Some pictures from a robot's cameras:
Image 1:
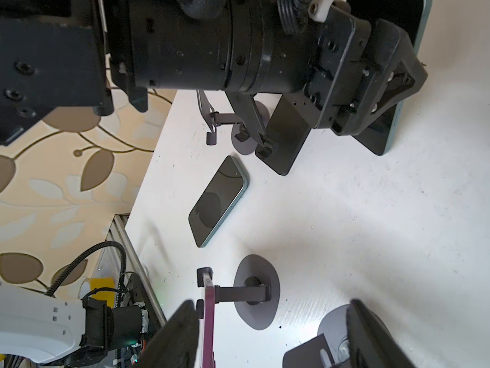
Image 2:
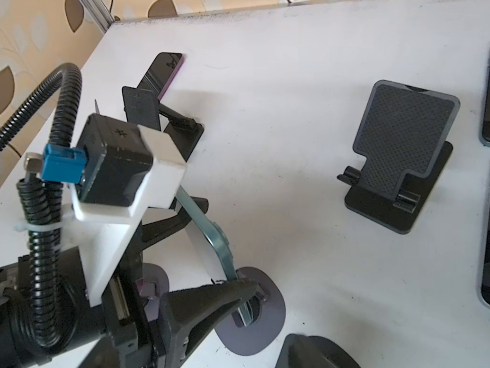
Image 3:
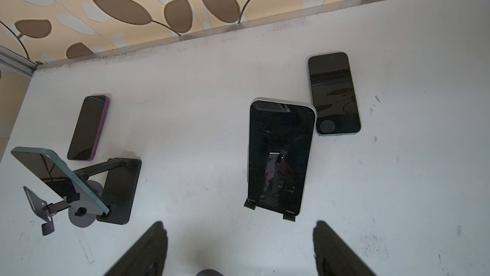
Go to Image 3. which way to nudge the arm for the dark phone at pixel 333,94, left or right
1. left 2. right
2

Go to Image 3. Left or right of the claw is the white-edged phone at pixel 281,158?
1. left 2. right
2

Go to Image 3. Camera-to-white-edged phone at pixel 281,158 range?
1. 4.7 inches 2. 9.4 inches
2

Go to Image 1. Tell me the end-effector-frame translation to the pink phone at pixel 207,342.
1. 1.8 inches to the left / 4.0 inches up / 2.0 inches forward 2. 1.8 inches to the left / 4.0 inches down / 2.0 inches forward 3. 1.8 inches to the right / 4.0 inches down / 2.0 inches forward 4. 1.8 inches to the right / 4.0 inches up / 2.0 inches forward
2

